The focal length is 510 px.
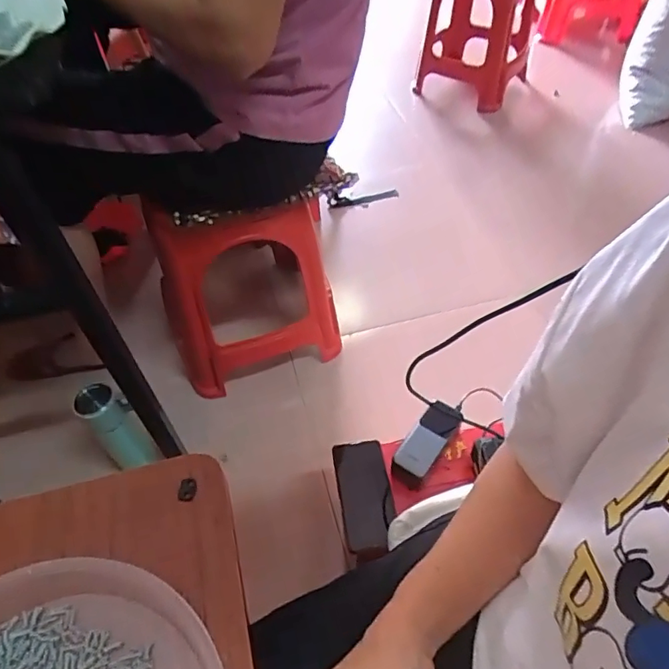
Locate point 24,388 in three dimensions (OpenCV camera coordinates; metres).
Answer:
(-0.680, 0.117, 1.127)

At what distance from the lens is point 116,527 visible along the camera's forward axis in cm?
41.1

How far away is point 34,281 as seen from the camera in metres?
0.609

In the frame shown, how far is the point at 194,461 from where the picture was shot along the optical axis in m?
0.430

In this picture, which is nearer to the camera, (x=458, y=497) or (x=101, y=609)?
(x=101, y=609)

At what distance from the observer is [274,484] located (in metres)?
1.113

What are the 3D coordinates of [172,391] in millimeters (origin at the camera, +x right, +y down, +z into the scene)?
(-339, 119, 1078)

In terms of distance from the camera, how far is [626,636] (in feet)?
0.742

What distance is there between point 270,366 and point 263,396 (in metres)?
0.069

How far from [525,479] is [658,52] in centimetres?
189.8

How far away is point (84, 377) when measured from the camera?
1.174 metres

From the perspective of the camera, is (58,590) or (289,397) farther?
(289,397)

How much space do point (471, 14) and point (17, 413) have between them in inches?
82.42

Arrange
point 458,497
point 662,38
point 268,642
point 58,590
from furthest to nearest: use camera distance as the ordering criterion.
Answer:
1. point 662,38
2. point 458,497
3. point 268,642
4. point 58,590

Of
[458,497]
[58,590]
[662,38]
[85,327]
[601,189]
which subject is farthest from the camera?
[601,189]

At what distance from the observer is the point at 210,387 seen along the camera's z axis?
1087 millimetres

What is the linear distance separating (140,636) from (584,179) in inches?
83.58

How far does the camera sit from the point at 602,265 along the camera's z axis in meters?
0.278

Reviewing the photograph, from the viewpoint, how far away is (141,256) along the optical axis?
137.4 cm

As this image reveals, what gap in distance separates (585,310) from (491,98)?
1784mm

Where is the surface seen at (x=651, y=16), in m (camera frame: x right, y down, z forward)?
(1.027, -1.029, 1.667)

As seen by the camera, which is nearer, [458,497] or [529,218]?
[458,497]

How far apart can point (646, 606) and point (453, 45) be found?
2.291m
